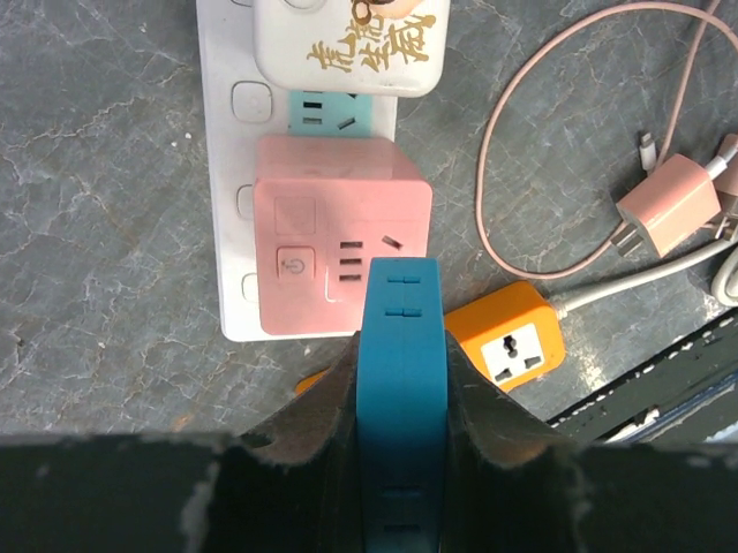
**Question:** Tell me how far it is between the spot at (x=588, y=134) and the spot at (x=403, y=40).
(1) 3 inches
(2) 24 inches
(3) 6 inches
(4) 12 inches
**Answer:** 3

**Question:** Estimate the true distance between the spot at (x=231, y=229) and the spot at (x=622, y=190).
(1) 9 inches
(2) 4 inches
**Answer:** 1

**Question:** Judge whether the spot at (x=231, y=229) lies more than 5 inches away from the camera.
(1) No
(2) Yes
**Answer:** 2

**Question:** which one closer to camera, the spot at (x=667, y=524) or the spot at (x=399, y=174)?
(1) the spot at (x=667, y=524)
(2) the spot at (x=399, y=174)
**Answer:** 1

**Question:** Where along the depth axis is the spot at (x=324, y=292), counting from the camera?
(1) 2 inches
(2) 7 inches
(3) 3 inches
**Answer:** 2

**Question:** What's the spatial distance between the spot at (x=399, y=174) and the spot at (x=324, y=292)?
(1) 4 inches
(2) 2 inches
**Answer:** 2

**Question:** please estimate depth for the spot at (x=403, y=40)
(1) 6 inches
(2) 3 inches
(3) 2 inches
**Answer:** 1

